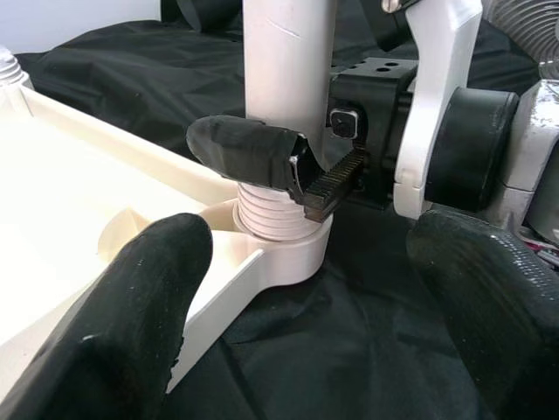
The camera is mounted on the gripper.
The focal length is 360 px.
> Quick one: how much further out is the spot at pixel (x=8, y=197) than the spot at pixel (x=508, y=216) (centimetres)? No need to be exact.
~15cm
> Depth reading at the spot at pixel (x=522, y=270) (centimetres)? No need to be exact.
~7cm
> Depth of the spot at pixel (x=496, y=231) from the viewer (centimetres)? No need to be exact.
~8cm
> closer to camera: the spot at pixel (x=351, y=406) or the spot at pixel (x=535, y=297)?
The spot at pixel (x=535, y=297)
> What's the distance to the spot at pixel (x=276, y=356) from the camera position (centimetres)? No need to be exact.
~20cm
